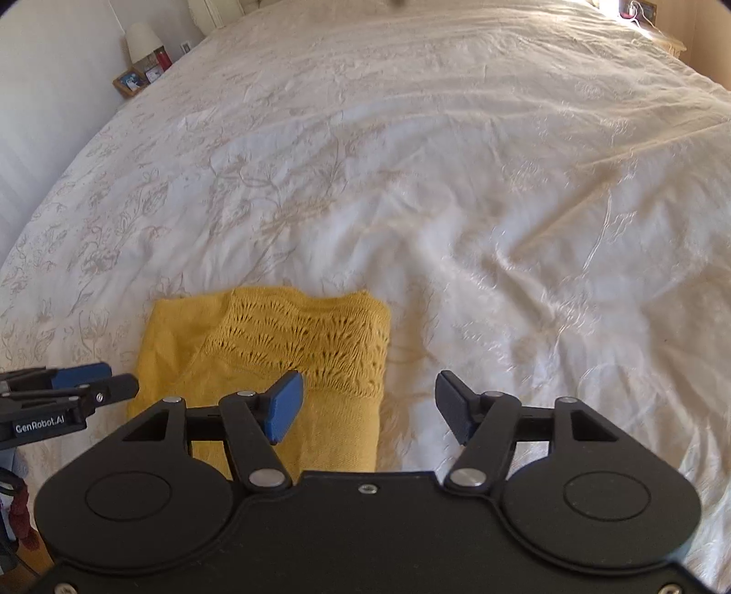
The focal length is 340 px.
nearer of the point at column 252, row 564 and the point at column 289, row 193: the point at column 252, row 564
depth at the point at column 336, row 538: 0.042 m
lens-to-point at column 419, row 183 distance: 0.322 m
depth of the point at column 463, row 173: 0.319 m
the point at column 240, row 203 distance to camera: 0.366 m
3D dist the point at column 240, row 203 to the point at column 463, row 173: 0.252 m
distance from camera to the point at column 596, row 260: 0.236 m
